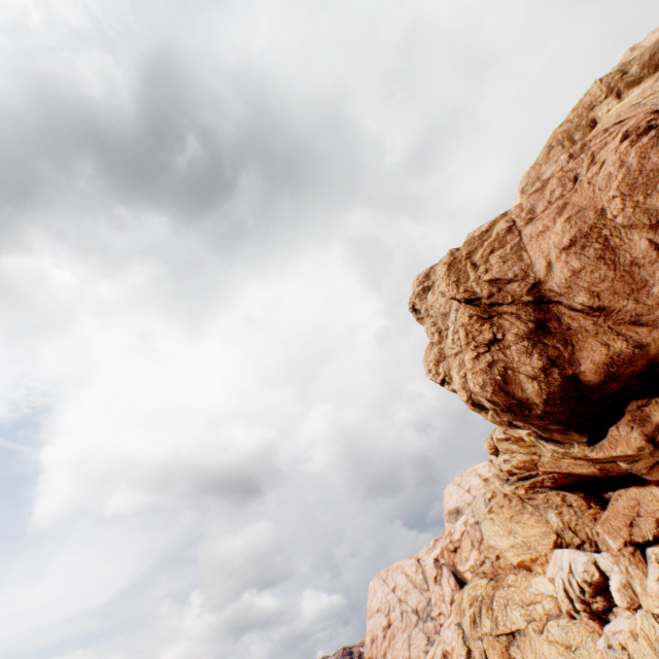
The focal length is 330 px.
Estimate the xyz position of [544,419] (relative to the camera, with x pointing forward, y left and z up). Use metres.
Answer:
(19.16, -12.48, -5.24)

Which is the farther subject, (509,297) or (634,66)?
(634,66)

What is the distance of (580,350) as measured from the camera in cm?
1655

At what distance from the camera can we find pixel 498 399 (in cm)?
1952

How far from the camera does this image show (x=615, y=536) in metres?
40.1

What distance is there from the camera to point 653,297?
13766 mm

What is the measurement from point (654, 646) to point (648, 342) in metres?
36.0

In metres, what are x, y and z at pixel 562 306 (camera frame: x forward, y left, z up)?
(16.81, -11.90, 1.18)

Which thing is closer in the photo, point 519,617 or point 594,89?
point 594,89

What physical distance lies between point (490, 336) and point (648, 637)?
36.0 meters

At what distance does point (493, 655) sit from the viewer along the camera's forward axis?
2136 inches

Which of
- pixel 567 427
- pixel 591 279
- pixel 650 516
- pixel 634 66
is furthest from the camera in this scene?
pixel 650 516

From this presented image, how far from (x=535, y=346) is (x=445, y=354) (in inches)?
301

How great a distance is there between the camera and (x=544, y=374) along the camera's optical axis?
1752 cm

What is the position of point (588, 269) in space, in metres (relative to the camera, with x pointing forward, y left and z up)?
(15.28, -12.01, 2.79)

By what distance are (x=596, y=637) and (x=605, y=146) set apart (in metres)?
63.3

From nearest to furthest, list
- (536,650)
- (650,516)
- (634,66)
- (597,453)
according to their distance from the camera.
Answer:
1. (597,453)
2. (634,66)
3. (650,516)
4. (536,650)

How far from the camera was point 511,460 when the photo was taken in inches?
2165

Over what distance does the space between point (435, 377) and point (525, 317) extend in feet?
30.9

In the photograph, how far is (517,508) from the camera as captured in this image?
60438 millimetres

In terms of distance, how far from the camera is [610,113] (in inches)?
872

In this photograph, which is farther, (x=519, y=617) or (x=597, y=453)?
(x=519, y=617)

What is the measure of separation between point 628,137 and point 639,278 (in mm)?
7109
